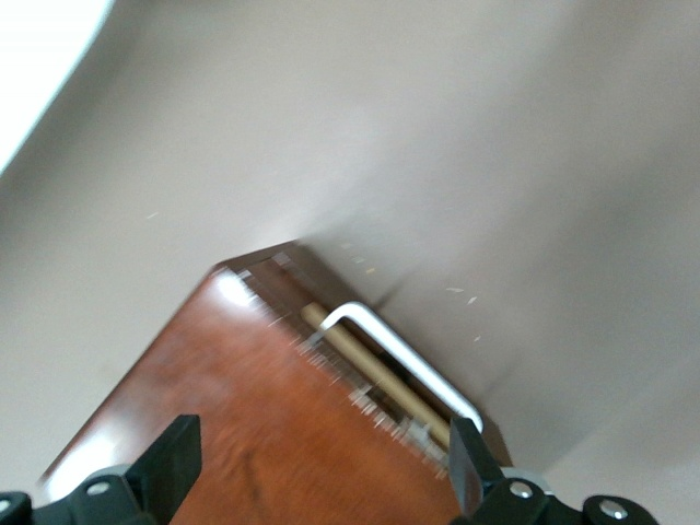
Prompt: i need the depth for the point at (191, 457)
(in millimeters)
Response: Approximately 144 millimeters

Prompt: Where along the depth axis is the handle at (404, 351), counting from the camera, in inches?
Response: Approximately 14.0 inches

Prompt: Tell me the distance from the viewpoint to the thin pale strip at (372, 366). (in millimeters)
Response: Approximately 363 millimeters

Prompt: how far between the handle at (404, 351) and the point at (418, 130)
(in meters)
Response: Approximately 0.261 meters

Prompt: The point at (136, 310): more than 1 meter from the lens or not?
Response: Nope

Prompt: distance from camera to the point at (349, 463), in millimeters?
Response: Approximately 321 millimeters

